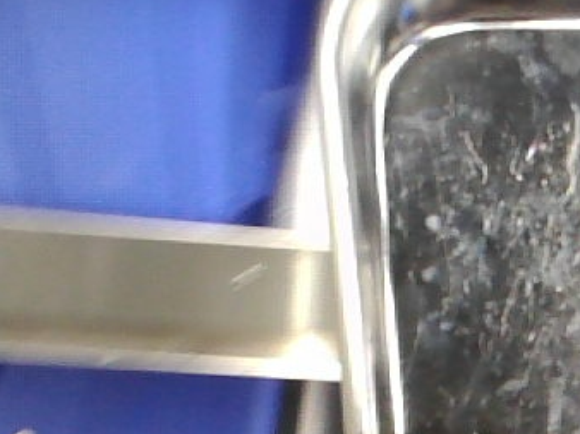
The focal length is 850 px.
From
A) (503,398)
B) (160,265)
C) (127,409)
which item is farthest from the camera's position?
(127,409)

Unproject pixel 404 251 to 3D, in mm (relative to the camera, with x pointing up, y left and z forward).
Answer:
(-6, -21, 154)

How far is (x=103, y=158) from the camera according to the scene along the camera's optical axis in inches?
15.41

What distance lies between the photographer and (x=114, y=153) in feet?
1.275

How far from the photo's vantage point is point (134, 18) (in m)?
0.339

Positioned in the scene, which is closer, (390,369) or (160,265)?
(390,369)

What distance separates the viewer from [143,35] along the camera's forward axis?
0.345m

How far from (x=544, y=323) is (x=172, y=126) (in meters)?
0.254

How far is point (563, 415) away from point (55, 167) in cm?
29.7

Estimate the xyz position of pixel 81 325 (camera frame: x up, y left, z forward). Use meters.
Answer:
(-0.058, 0.110, 0.463)

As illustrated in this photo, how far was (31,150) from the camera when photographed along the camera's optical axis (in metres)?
0.388

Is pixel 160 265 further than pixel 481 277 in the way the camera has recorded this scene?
Yes

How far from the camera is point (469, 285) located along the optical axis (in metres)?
0.150

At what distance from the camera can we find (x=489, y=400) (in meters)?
0.148

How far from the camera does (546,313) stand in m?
0.148

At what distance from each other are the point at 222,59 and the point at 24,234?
5.40 inches

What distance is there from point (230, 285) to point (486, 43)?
290mm
